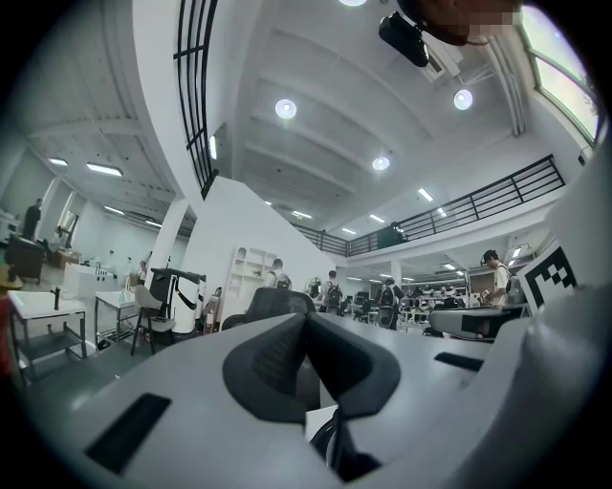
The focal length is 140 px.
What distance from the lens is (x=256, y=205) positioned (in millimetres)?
3754

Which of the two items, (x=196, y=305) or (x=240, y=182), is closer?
(x=196, y=305)

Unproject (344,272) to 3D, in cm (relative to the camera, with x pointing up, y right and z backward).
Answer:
(-161.8, 199.4, -674.9)

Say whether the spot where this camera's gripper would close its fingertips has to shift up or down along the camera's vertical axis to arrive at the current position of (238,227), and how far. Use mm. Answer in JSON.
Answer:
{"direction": "up", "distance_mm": 336}

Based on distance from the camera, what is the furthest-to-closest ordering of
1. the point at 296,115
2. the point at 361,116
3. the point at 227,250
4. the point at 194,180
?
the point at 296,115
the point at 361,116
the point at 227,250
the point at 194,180

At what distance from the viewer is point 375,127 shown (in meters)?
3.777

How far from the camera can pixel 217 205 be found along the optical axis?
3334mm

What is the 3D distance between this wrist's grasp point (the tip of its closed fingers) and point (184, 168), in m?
2.881

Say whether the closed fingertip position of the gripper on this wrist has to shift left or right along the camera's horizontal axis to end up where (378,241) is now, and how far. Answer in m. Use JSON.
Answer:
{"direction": "right", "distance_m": 2.858}

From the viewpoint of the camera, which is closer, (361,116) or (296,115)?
(361,116)

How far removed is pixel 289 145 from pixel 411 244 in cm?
559.1

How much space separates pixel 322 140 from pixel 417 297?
19.626 feet

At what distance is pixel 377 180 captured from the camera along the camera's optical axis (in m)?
5.894

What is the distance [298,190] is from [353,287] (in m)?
5.464

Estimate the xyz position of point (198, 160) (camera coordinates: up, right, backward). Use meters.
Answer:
(1.749, -2.334, -2.577)

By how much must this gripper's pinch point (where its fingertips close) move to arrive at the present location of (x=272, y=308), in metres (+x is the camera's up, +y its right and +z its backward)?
(-0.270, -0.155, -0.524)

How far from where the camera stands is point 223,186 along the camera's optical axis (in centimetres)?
353.0

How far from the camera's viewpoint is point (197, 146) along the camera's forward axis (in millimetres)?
2214

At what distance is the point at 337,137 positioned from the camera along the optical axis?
4.546m

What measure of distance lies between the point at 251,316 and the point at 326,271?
373.9cm

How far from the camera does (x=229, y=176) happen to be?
220.94 inches

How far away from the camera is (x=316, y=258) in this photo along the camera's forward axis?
13.474ft

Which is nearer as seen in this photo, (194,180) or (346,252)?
(194,180)

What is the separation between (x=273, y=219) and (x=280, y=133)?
11.558 feet

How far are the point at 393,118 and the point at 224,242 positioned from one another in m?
6.072

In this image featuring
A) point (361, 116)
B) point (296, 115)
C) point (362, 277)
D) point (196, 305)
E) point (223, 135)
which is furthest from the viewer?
point (362, 277)

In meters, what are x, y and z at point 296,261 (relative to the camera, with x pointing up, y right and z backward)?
(-0.579, -0.171, -3.777)
